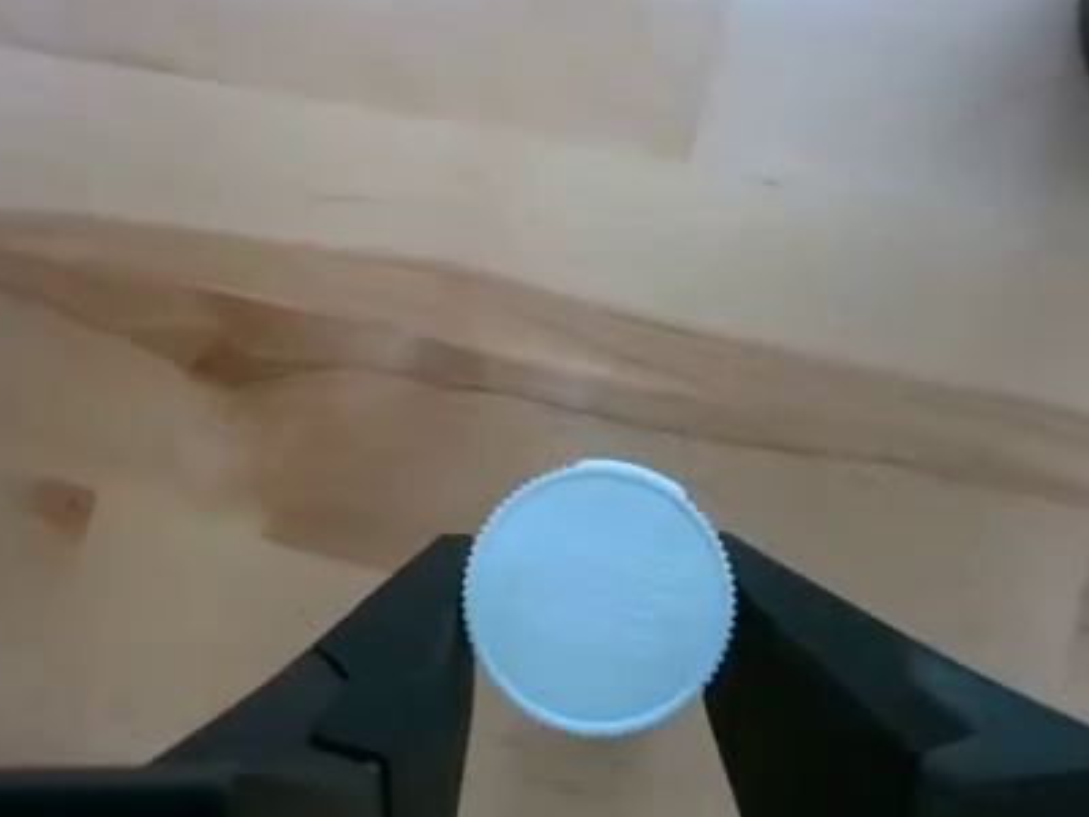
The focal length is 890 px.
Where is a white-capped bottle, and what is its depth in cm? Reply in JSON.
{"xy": [600, 600], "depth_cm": 8.9}
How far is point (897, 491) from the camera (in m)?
0.150
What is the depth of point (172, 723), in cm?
16.1
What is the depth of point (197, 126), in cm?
18.7
